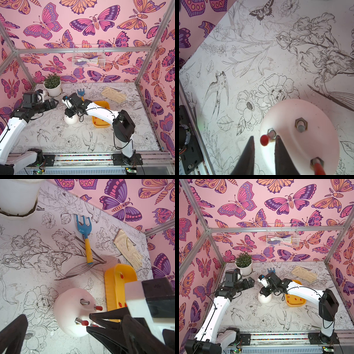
If the jaws kept going straight ahead, would they pass within 0.03 m of the rake at 85,239? Return JSON.
Answer:
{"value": false}
After going 0.7 m forward, am I still short of the rake at 85,239? Return JSON.
Answer:
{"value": false}
